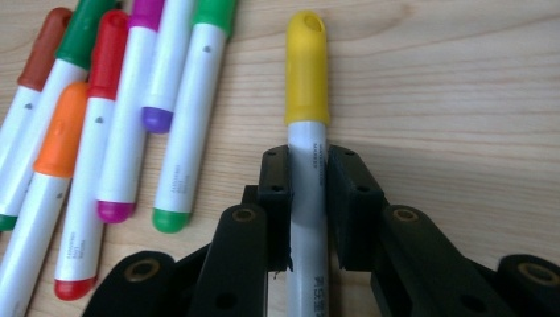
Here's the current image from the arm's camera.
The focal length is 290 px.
**Question:** From the camera, how far is the point at (464, 300) (inches)?
**Answer:** Roughly 2 inches

**Question:** Distance from camera to the point at (256, 221): does it exceed 6 inches? Yes or no?
**Answer:** No

**Question:** What's the range from the camera to the point at (46, 149) (inches)?
**Answer:** Roughly 5 inches

**Question:** Under 3 inches from the camera, the point at (107, 168)? Yes or no?
**Answer:** No

**Question:** The point at (28, 293) is it farther from camera than the point at (488, 254)? Yes or no?
**Answer:** Yes

**Question:** Camera distance of the point at (118, 246) (inches)?
**Answer:** Roughly 5 inches

